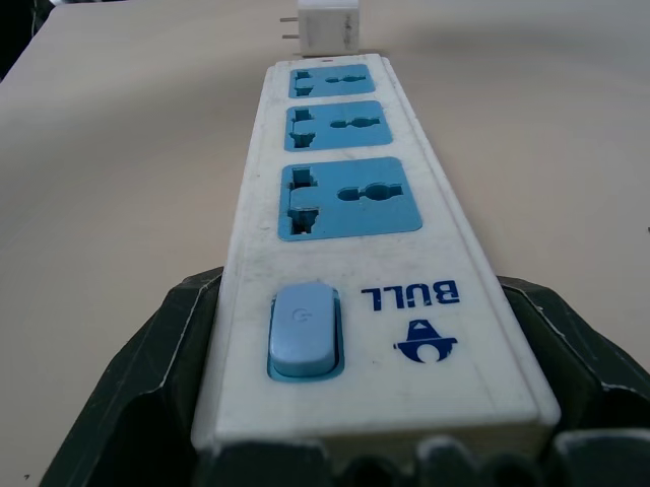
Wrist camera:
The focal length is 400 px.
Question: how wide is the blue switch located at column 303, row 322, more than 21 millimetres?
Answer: No.

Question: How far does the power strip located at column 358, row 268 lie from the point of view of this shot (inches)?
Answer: 3.1 inches.

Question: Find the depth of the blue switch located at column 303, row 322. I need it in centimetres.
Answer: 6.7 centimetres.

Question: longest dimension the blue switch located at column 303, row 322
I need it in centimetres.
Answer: 1.7 centimetres.

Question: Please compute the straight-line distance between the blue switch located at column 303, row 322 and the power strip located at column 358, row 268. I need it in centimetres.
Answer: 1.8 centimetres.

